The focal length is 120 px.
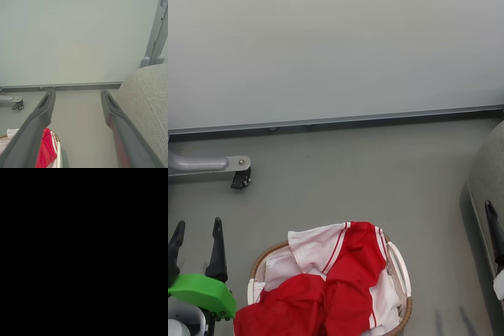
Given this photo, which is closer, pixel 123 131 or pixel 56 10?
pixel 123 131

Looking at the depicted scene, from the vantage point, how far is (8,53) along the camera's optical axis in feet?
1.996

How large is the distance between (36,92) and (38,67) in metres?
0.235

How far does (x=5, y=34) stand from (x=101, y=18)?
47.5 centimetres

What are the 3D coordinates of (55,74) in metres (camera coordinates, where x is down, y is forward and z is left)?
(-0.058, 0.696, 0.175)

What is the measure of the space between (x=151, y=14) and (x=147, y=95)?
15.68 inches

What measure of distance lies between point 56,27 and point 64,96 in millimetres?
425

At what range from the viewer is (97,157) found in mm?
478

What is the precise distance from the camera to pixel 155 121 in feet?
0.785

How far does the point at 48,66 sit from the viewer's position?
2.167 ft

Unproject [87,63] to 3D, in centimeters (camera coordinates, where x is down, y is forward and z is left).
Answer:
(-11.5, 64.3, -1.9)

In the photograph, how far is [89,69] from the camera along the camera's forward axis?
667mm

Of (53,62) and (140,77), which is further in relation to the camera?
(53,62)

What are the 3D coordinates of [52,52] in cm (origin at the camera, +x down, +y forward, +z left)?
(-16.8, 60.2, 16.8)

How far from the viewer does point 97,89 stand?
79.3 cm

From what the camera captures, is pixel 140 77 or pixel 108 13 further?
pixel 108 13

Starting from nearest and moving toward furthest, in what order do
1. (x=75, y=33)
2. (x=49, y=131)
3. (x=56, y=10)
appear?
1. (x=49, y=131)
2. (x=56, y=10)
3. (x=75, y=33)

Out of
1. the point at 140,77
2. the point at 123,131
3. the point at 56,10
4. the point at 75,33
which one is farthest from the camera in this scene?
the point at 75,33

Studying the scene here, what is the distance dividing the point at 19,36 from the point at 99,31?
395 millimetres

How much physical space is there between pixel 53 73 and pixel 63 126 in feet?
1.024

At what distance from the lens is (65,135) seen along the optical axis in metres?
0.560

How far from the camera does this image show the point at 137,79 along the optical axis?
34.4 centimetres

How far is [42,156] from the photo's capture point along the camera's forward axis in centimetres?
36.0
